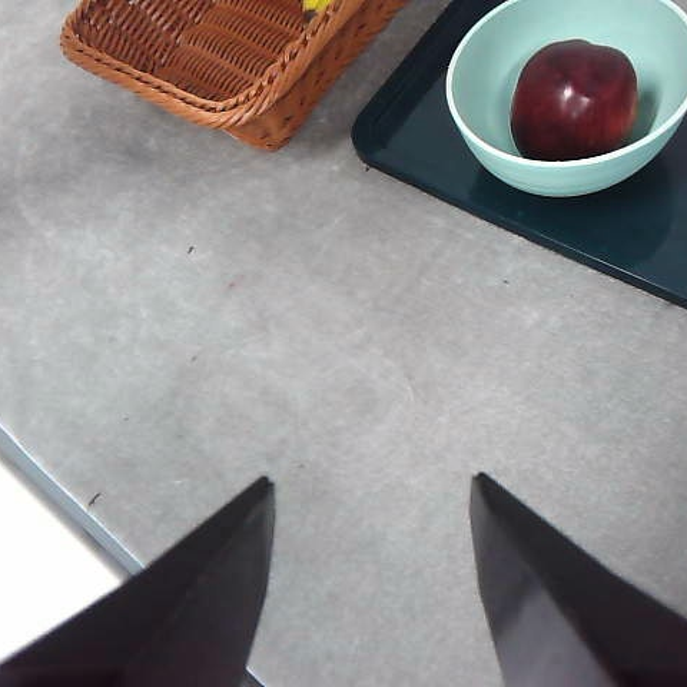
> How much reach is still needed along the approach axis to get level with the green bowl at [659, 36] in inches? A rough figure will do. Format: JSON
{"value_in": 10}
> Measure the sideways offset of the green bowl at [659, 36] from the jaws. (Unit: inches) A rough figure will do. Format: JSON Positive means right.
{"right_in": 6}
